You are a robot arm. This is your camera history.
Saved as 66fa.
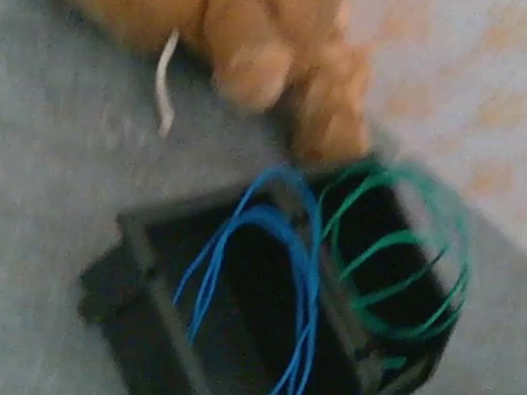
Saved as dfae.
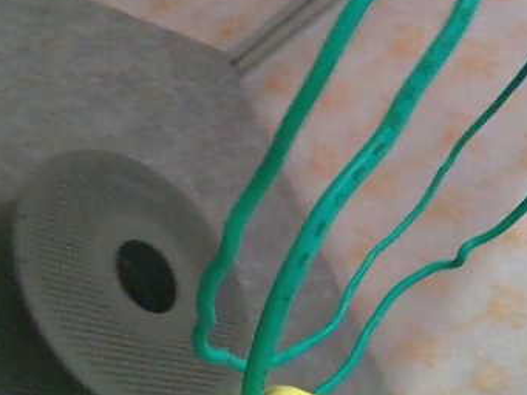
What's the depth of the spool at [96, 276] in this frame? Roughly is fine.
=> 0.37 m.
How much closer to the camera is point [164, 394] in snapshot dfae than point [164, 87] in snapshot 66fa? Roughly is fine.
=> 0.11 m.
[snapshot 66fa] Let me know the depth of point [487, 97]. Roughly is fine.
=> 0.61 m.
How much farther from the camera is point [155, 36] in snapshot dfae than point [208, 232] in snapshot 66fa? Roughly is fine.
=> 0.34 m.
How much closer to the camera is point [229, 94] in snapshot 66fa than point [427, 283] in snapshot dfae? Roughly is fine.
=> 0.39 m.
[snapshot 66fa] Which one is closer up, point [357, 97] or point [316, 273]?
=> Point [316, 273].
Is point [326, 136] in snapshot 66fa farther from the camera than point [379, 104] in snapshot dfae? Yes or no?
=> No.
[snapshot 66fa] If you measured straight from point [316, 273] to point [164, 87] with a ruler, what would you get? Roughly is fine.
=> 0.20 m.
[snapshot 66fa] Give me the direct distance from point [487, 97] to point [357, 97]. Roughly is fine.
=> 0.18 m.
